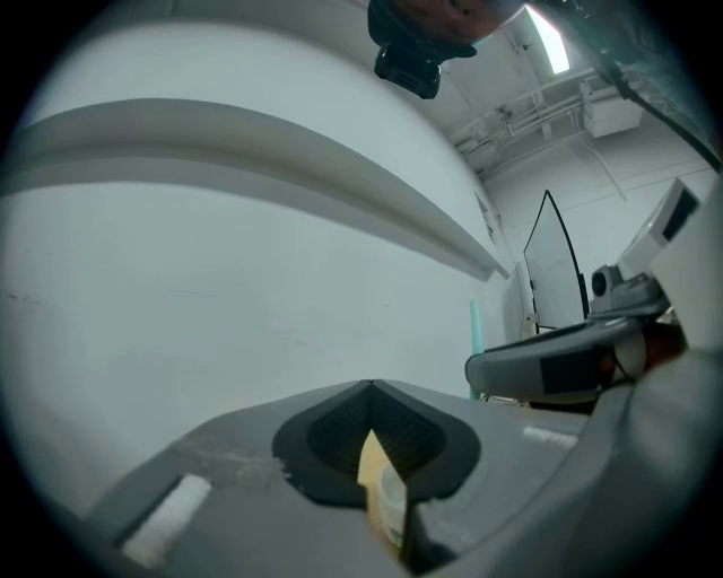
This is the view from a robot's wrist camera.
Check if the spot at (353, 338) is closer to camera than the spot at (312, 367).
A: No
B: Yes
A
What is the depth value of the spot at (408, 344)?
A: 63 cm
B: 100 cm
A
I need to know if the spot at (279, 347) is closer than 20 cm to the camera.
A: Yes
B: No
B
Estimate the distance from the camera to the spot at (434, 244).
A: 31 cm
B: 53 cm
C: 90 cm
C
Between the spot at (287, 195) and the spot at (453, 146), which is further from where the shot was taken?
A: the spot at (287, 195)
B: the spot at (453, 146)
B
